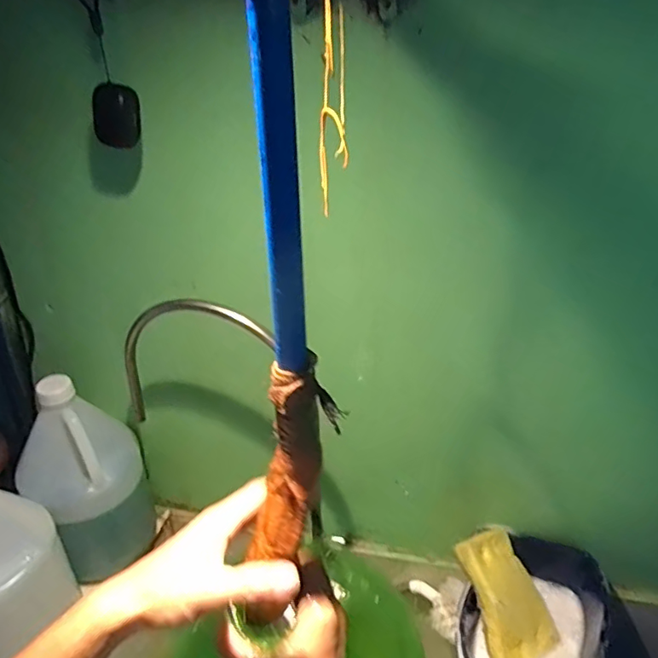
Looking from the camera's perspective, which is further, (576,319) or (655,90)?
(576,319)

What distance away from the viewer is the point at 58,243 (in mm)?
719

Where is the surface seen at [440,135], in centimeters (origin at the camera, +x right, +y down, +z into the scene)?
(10.5, -18.2, 50.4)

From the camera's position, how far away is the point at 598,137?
1.636ft

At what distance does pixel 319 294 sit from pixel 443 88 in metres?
0.243

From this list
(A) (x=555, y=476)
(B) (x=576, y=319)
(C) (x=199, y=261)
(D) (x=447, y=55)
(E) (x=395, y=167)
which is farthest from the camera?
(C) (x=199, y=261)

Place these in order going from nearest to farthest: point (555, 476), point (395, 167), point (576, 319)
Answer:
point (395, 167) < point (576, 319) < point (555, 476)

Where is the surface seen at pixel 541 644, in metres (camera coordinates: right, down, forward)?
(0.257, 0.382, 0.647)

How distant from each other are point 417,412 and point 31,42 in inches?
28.60

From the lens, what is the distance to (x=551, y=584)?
710 mm

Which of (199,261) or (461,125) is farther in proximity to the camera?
(199,261)

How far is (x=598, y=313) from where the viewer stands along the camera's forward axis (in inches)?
22.46

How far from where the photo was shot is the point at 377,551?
0.795 meters

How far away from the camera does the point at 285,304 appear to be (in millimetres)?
322

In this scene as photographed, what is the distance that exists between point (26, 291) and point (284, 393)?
0.539 meters

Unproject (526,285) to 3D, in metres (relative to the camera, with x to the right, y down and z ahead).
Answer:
(0.212, -0.047, 0.575)

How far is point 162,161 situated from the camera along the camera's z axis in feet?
2.010

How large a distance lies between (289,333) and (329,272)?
256 millimetres

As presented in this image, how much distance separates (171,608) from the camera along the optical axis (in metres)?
0.350

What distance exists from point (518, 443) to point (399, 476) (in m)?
0.167

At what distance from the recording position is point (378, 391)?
26.57 inches

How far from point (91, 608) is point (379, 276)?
40.1 cm

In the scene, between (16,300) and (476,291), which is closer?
(476,291)
